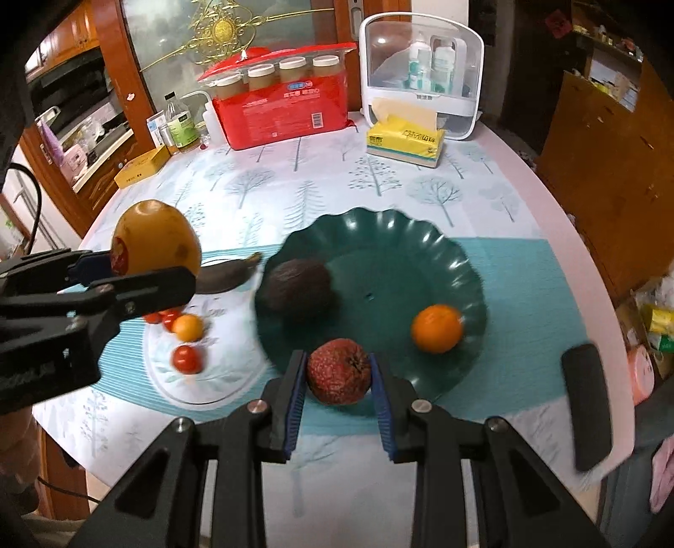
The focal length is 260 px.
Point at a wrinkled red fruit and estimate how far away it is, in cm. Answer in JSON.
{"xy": [339, 371], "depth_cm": 10.2}
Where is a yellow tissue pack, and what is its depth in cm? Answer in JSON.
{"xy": [404, 141], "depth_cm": 38.6}
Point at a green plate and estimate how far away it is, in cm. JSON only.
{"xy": [404, 252], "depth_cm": 29.7}
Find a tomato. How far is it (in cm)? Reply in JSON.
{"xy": [186, 358], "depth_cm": 23.0}
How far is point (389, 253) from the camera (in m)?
0.30
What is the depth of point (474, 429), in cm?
6.4
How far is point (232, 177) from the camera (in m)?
0.44
